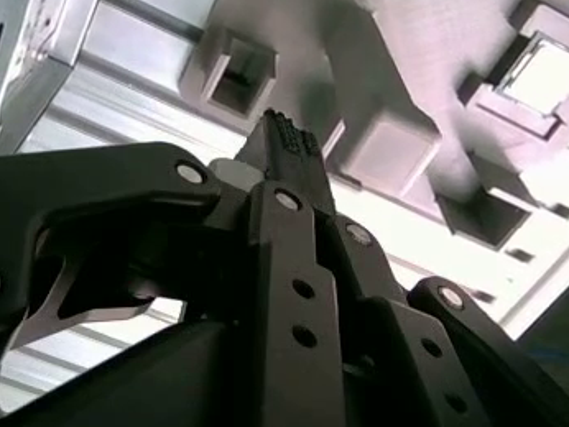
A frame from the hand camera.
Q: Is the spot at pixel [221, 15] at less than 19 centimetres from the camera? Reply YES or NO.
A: NO
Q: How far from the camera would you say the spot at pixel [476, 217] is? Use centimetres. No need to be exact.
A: 40 centimetres
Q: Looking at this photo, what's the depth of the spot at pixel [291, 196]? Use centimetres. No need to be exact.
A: 13 centimetres
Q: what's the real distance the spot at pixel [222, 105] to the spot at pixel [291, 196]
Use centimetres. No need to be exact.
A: 21 centimetres
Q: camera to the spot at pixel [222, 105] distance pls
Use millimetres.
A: 331 millimetres
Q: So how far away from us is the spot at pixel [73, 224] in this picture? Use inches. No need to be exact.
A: 4 inches
